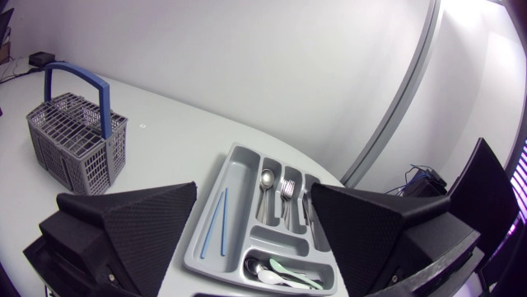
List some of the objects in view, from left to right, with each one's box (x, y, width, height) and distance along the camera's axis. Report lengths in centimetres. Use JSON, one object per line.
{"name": "gray cutlery tray", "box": [184, 144, 154, 151], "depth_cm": 33.4}
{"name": "metal spoon", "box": [244, 257, 24, 20], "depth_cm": 26.3}
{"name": "metal spoon", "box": [257, 169, 17, 55], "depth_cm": 49.3}
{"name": "metal spoon", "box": [258, 270, 52, 20], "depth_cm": 24.5}
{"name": "light green utensil", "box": [269, 258, 54, 32], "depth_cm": 27.1}

